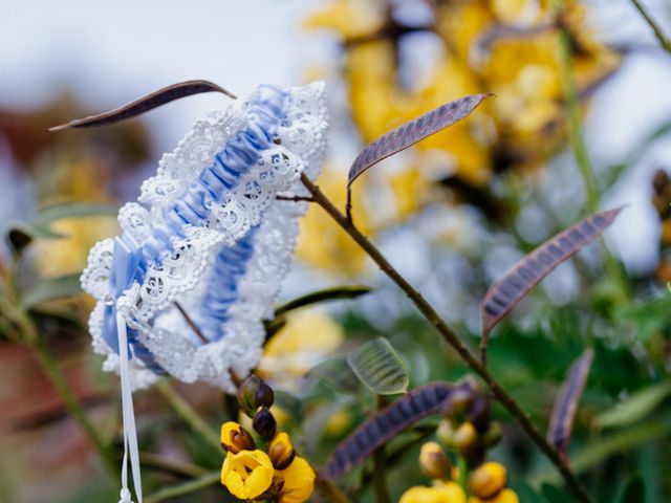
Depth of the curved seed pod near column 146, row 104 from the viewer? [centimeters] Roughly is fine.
57

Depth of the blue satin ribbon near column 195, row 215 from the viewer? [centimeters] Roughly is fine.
56

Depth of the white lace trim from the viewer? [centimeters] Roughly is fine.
55

